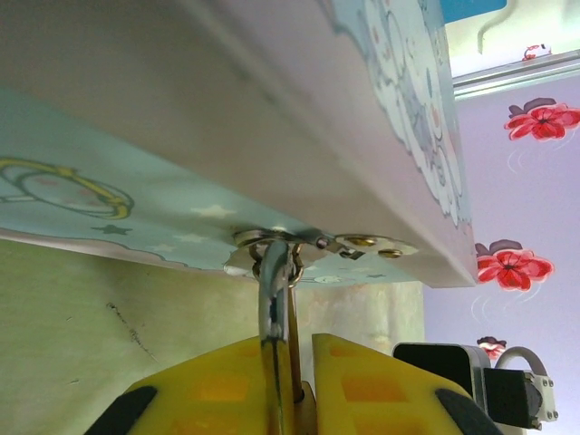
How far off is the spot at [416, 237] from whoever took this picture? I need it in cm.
7.5
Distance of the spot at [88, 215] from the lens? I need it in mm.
62
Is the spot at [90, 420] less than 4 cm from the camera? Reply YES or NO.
NO
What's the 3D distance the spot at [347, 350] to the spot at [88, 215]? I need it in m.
0.059
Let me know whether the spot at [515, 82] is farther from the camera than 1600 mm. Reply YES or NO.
NO
